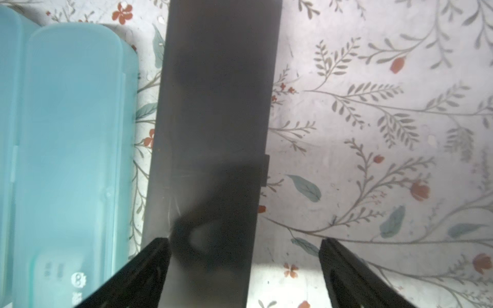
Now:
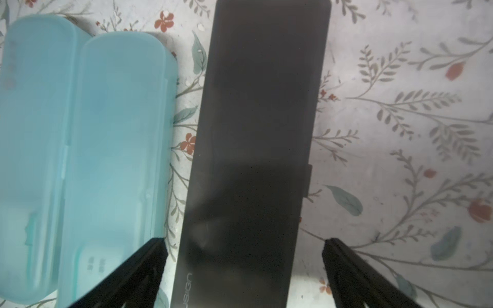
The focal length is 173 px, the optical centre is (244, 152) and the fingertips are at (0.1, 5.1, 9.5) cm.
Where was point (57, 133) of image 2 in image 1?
[3, 132]
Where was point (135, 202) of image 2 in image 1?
[95, 202]
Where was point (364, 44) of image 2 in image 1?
[319, 39]
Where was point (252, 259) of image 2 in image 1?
[217, 250]
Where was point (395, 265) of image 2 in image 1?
[350, 245]
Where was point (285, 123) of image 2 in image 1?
[245, 115]
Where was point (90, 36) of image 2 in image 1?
[39, 26]
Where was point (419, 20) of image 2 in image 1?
[366, 17]
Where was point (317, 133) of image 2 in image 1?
[277, 125]
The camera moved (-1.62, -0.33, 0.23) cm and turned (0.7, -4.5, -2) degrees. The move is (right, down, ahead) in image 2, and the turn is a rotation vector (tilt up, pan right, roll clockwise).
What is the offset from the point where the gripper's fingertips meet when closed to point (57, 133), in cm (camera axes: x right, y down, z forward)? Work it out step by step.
In image 1: (3, 132)
Lens distortion: small
Corrected for the turn = (3, 132) rotated by (-0.7, 4.5, 2) degrees = (40, 129)
Parallax in x = 40 − 57 = -17 px
Pixels from centre = 40 − 244 = -204 px
Depth = (focal length × move right − pixels from centre × move ahead) ÷ parallax = (173 × (-1.62) − (-204) × 0.23) ÷ (-17) = (-280.26 − (-46.92)) ÷ (-17) = -233.34 ÷ (-17) = 13.7 cm
Right of the camera = (x − centre x) × depth ÷ focal length = (57 − 244) × 13.7 ÷ 173 = -14.8 cm
Down from the camera = (y − centre y) × depth ÷ focal length = (133 − 152) × 13.7 ÷ 173 = -1.5 cm
Offset = (right, down, depth) − fingertips = (-14.8, -1.5, 13.7) − (0.1, 5.1, 9.5) = (-14.9, -6.6, 4.2) cm
Is that point where the fingertips would close? no
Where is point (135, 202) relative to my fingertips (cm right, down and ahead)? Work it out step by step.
In image 1: (95, 202)
Lens distortion: small
Corrected for the turn = (95, 202) rotated by (-0.7, 4.5, 2) degrees = (115, 196)
Parallax in x = 115 − 135 = -20 px
Pixels from centre = 115 − 244 = -129 px
Depth = (focal length × move right − pixels from centre × move ahead) ÷ parallax = (173 × (-1.62) − (-129) × 0.23) ÷ (-20) = (-280.26 − (-29.67)) ÷ (-20) = -250.59 ÷ (-20) = 12.5 cm
Right of the camera ≈ -7.8 cm
Down from the camera ≈ 3.4 cm
Offset = (right, down, depth) − fingertips = (-7.8, 3.4, 12.5) − (0.1, 5.1, 9.5) = (-7.9, -1.7, 3.0) cm
Is that point where the fingertips would close? no
